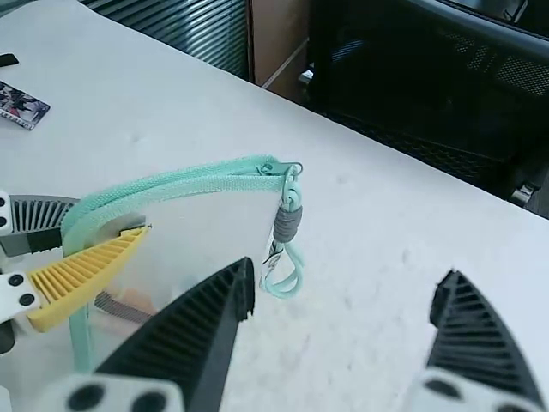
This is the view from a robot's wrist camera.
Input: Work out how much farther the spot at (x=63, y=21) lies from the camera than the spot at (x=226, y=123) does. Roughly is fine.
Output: 107 millimetres
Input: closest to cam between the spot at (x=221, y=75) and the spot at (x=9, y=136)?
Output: The spot at (x=9, y=136)
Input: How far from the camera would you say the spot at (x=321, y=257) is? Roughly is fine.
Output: 445 millimetres
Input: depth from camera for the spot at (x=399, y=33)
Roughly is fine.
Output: 591 millimetres
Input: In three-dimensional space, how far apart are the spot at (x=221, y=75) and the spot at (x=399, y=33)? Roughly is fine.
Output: 287 millimetres
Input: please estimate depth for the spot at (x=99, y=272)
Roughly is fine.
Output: 208 millimetres
